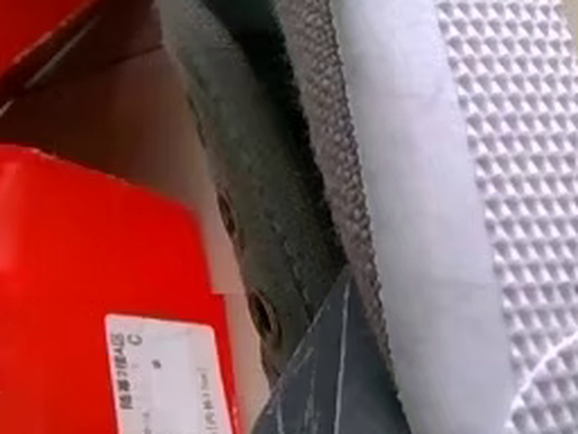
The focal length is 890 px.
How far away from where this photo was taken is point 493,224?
0.062 metres

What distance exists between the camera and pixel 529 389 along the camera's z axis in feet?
0.200

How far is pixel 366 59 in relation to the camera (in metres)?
0.067

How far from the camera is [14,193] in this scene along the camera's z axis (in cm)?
24.3

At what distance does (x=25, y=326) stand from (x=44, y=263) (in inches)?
0.75

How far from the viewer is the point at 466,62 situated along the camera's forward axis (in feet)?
0.215

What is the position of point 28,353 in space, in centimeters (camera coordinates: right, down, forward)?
(-6.2, 3.3, 22.3)

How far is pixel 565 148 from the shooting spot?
0.065 metres

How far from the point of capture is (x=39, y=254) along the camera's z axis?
9.40 inches

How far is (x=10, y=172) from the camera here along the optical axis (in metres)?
0.246

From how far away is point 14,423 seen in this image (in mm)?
213

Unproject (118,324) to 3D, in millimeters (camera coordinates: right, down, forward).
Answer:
(-44, 29, 245)

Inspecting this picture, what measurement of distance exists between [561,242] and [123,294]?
19.9 centimetres

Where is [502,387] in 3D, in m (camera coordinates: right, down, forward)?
(0.015, 0.012, 0.061)
